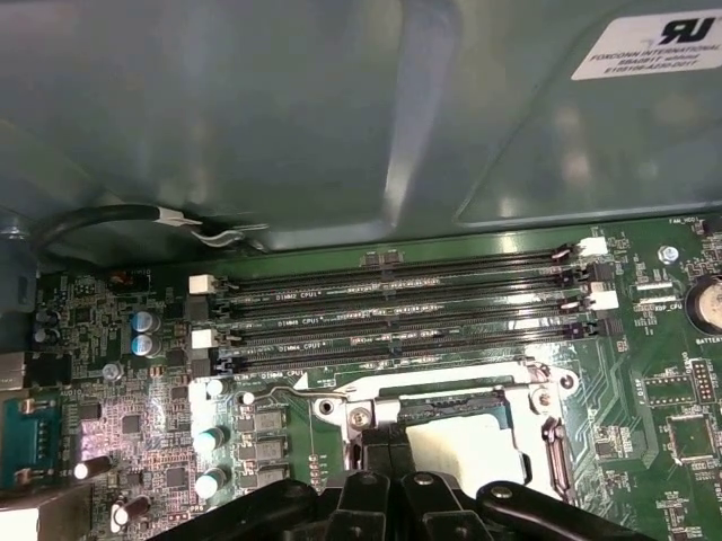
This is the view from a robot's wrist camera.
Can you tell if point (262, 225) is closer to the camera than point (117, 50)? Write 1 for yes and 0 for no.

0

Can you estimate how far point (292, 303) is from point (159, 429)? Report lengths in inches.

2.7

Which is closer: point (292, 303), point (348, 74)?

point (348, 74)

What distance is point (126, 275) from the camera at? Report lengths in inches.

6.7

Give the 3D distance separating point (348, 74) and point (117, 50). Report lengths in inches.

1.5

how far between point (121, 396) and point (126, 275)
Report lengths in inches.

1.8

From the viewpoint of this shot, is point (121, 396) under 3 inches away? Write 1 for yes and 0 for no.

0

